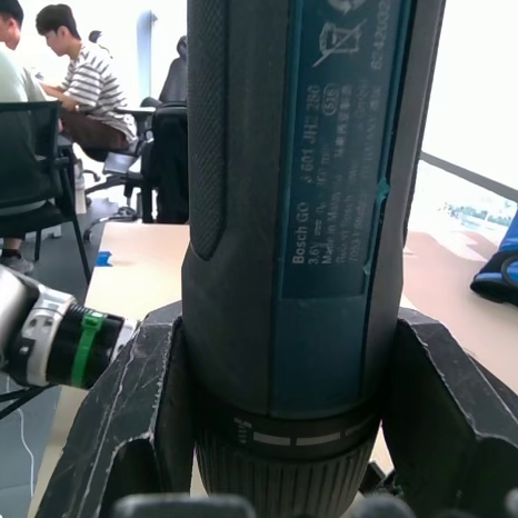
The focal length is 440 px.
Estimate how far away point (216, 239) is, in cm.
6.3
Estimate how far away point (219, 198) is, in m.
0.06
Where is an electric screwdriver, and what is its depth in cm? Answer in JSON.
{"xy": [309, 89], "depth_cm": 5.4}
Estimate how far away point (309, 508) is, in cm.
8.0
